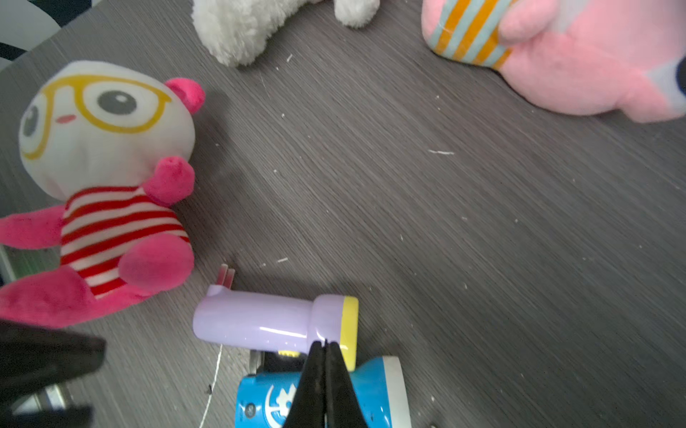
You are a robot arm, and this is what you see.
Prompt: What's the depth to the spot at (581,179)?
(a) 39.5 cm
(b) 10.8 cm
(c) 75.6 cm
(d) 20.7 cm
Response: (d) 20.7 cm

Prompt: What's the depth to the spot at (356,80)?
(a) 25.0 cm
(b) 13.6 cm
Response: (a) 25.0 cm

Prompt: What's the depth to the spot at (291,414)?
(a) 2.6 cm
(b) 6.1 cm
(c) 9.3 cm
(d) 4.0 cm
Response: (b) 6.1 cm

Prompt: What's the depth to the spot at (409,376)?
(a) 9.5 cm
(b) 4.9 cm
(c) 18.2 cm
(d) 2.5 cm
Response: (c) 18.2 cm

Prompt: What's the depth to the spot at (342,58)?
(a) 25.8 cm
(b) 17.2 cm
Response: (a) 25.8 cm

